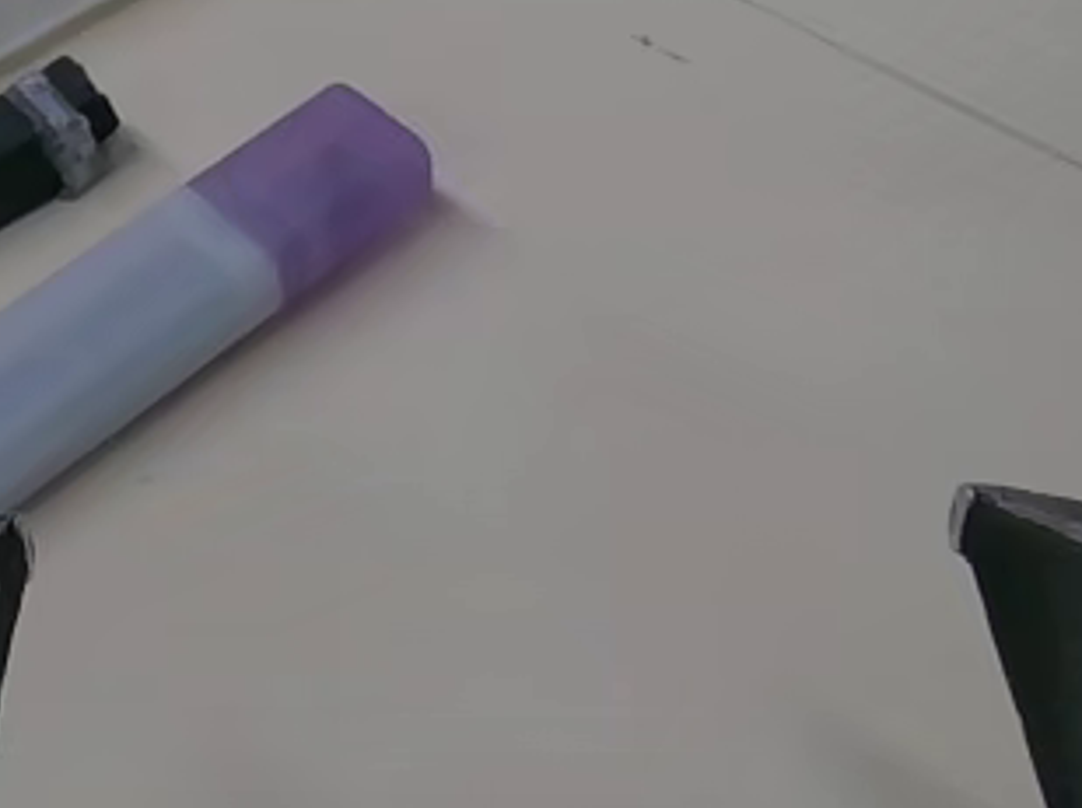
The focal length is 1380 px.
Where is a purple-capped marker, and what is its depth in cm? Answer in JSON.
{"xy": [106, 309], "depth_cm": 21.7}
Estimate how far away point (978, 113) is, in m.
0.264
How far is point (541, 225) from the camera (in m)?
0.246
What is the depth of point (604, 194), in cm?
25.0
